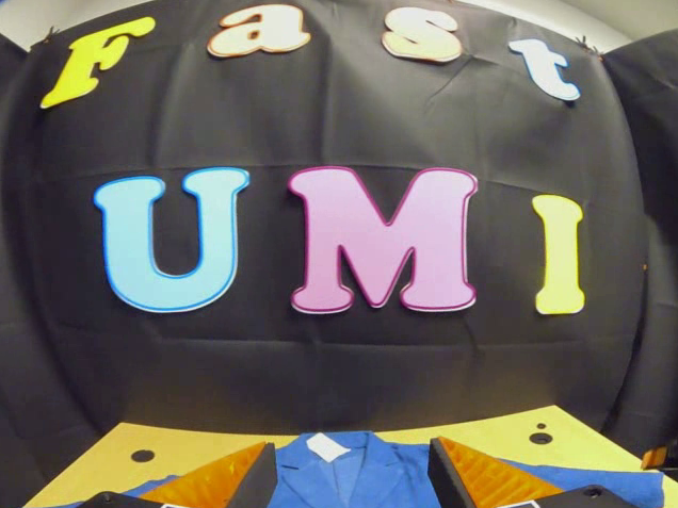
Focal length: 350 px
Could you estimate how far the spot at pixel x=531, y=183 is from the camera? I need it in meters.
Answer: 0.825 m
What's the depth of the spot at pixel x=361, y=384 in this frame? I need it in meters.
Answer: 0.763 m
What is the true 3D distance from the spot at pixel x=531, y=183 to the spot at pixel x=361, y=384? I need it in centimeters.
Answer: 76.2 cm
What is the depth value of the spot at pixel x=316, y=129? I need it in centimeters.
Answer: 78.6 cm
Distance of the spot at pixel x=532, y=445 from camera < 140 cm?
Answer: Yes
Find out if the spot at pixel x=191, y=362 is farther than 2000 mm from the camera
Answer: No
